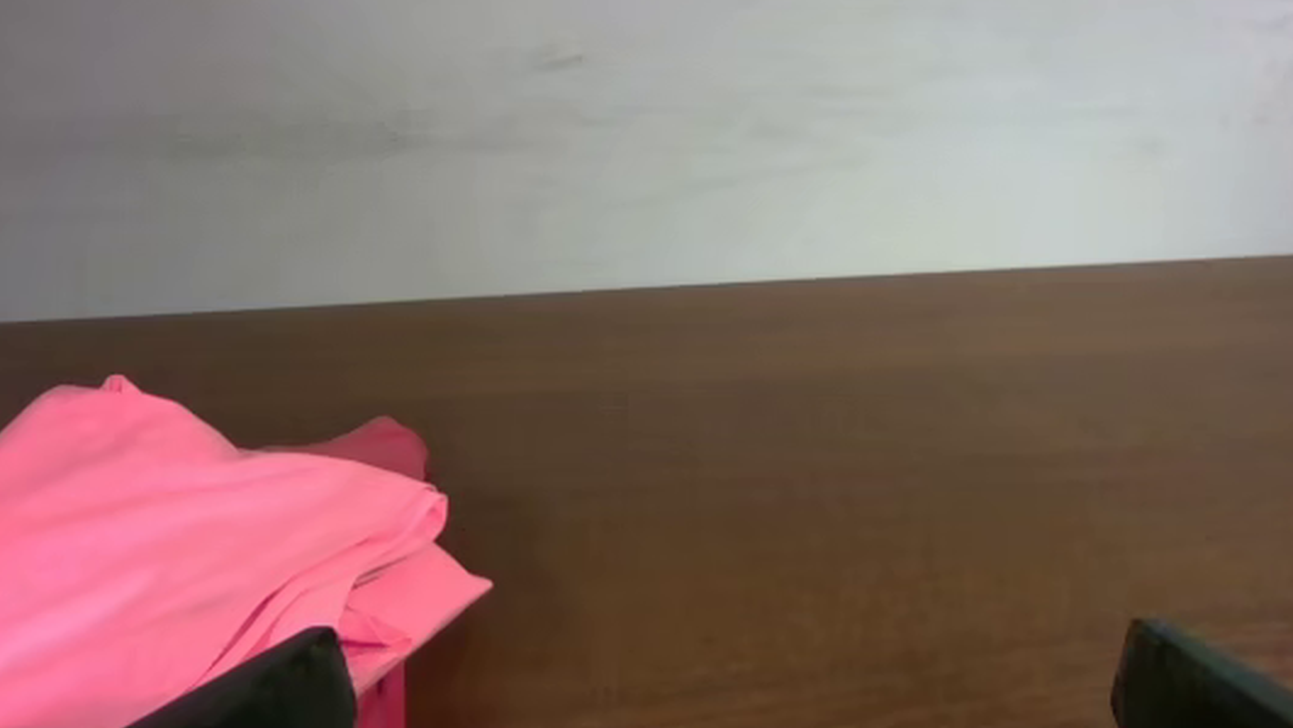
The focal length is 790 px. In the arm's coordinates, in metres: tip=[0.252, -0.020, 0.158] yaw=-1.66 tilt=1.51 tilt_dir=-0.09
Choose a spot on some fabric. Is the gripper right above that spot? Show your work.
Fabric: at (166, 546)
Where the gripper would land: below the image
Offset right in the image ≈ -0.193 m
Offset up in the image ≈ 0.136 m
Image right, in the arm's axes = (cos(yaw), sin(yaw)) = (cos(-1.66), sin(-1.66)) = (-0.089, -0.996)
Image up, in the arm's axes = (-sin(yaw), cos(yaw)) = (0.996, -0.089)
Move = offset right * image right + offset up * image up = -0.193 * (-0.089, -0.996) + 0.136 * (0.996, -0.089) = (0.153, 0.180) m
New position = tip + move = (0.252, -0.020) + (0.153, 0.180) = (0.405, 0.160) m
Length of the move = sqrt(0.153^2 + 0.180^2) = 0.236 m
Lined up (within 0.02 m)? 0.236 >= 0.02, so no
